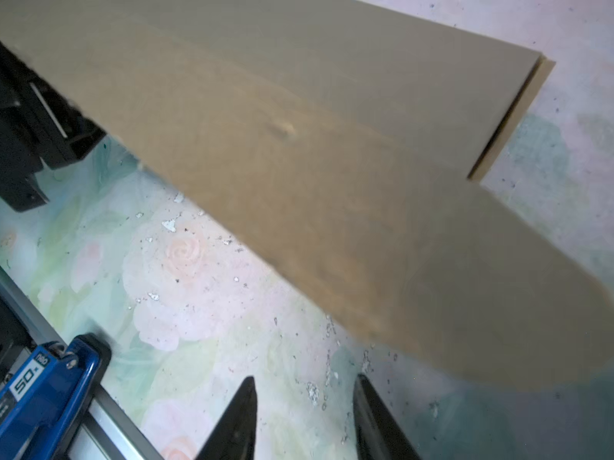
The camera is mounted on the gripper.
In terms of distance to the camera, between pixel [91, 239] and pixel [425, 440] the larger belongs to pixel [91, 239].
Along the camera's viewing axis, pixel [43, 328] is 22 centimeters out.
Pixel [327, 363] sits 16 centimeters from the camera.
